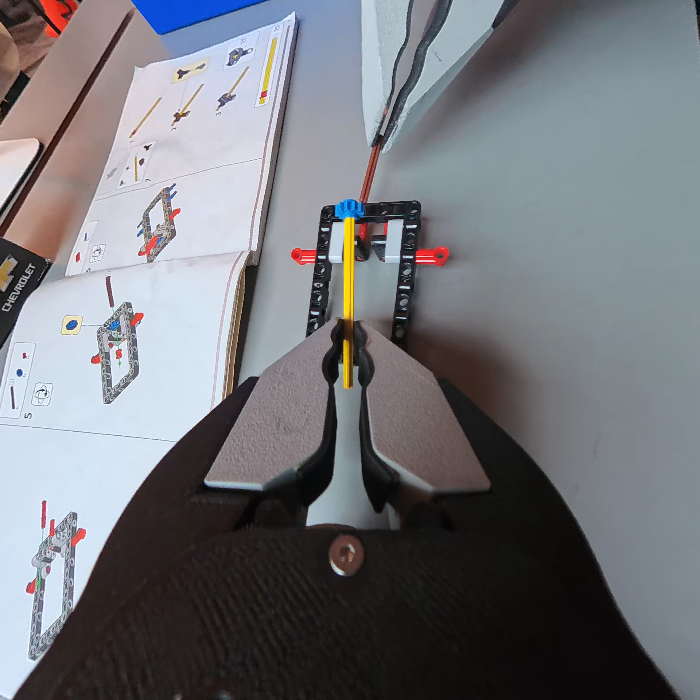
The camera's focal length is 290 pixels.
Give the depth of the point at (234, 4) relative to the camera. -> The camera is 32.1 centimetres from the point at (234, 4).
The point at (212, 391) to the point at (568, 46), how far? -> Somewhere around 31.1 centimetres.
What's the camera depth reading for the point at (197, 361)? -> That's 18.5 centimetres.
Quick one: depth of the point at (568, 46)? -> 18.7 centimetres from the camera.
